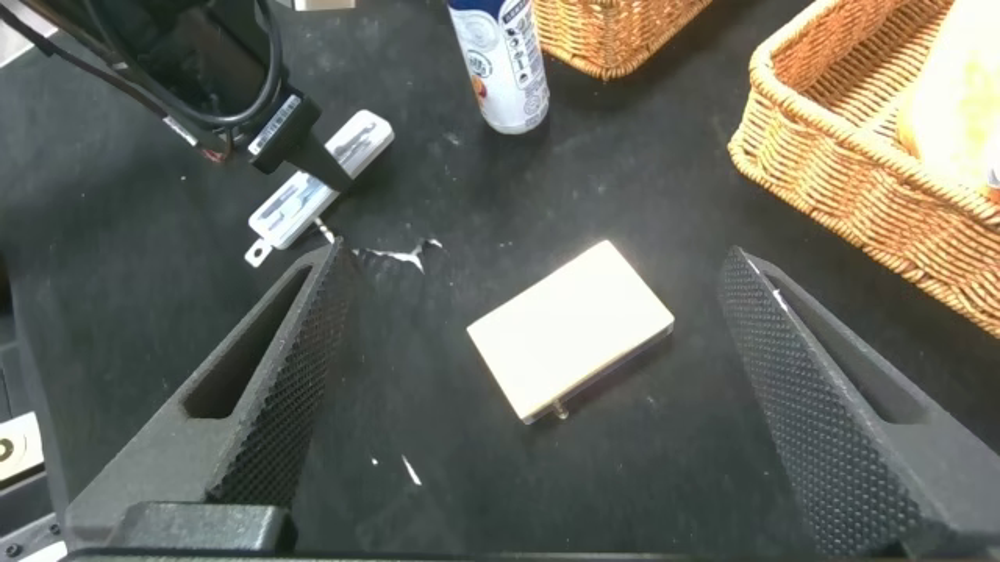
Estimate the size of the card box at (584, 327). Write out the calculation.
Actual size ≈ 9.6 cm
Opposite edges: (499, 383), (647, 287)
Apparent size = √((647 − 499)² + (383 − 287)²) = 176 px
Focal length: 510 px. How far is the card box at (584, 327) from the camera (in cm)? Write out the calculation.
Depth = focal length × actual size / apparent size = 510 × 9.6 / 176 = 27.8 cm
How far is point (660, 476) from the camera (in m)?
0.250
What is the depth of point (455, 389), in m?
0.295
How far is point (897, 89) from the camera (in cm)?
30.8
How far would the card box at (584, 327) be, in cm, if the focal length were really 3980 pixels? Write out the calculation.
Depth = focal length × actual size / apparent size = 3980 × 9.6 / 176 = 217.1 cm
